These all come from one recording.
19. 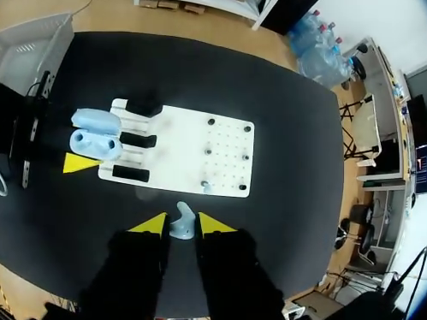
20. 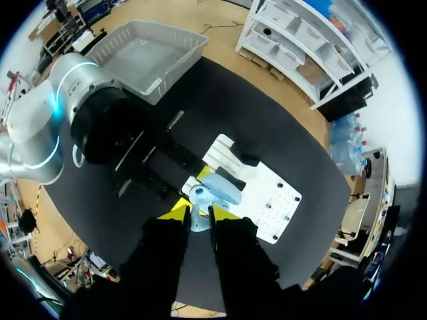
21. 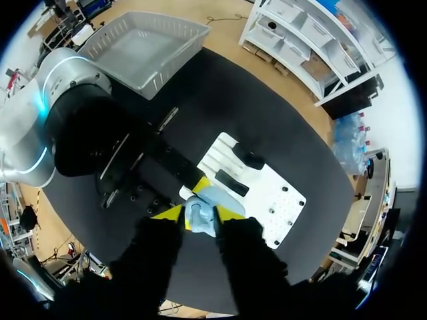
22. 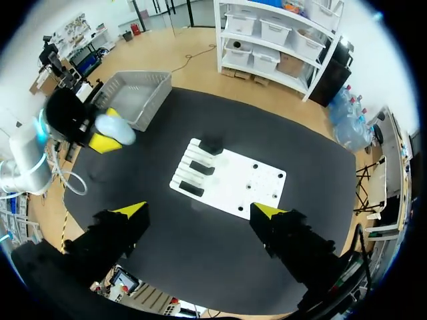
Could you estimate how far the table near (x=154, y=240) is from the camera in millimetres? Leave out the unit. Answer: 322
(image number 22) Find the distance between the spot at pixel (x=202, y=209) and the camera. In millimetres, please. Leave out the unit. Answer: 348
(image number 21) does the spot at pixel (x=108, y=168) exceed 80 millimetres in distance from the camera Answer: yes
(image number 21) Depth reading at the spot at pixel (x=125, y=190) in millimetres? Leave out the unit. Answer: 120
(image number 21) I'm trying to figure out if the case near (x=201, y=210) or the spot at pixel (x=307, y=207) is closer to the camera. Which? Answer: case near (x=201, y=210)
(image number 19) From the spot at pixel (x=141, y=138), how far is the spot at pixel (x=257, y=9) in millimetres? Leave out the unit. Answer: 1765
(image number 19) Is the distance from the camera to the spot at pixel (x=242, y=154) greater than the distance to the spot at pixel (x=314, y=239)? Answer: no
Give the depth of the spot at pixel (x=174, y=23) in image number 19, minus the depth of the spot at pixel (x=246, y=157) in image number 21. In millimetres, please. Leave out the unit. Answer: 891
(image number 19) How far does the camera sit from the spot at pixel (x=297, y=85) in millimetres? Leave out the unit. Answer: 450
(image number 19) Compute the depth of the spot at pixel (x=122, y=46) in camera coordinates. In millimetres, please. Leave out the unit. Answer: 314
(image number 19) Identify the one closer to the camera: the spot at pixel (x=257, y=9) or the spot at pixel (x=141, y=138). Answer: spot at pixel (x=141, y=138)
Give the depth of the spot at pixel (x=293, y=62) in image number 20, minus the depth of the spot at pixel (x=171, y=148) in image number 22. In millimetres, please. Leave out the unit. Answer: 565
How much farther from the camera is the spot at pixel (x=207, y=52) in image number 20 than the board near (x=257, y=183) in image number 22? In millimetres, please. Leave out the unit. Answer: 885
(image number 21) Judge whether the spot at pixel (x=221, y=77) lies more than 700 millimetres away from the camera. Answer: no
